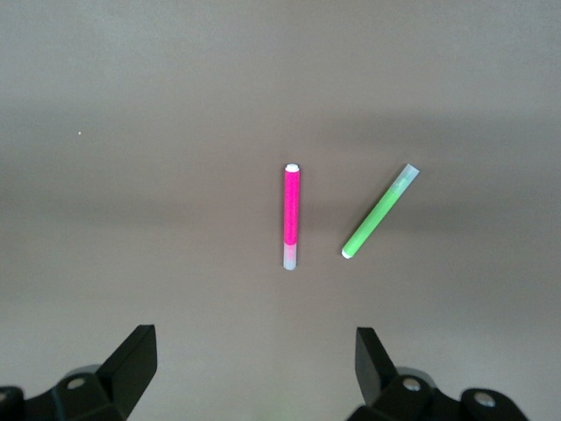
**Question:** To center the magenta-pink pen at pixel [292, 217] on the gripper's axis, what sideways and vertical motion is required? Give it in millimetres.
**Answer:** Shift 24 mm right and 26 mm up.

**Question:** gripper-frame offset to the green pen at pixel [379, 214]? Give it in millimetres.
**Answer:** Move 124 mm right, 30 mm up and 229 mm forward.

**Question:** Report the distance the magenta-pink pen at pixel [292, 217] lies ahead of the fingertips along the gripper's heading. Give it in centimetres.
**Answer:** That'd be 23.3 cm.

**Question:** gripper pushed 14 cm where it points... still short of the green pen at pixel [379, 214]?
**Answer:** Yep

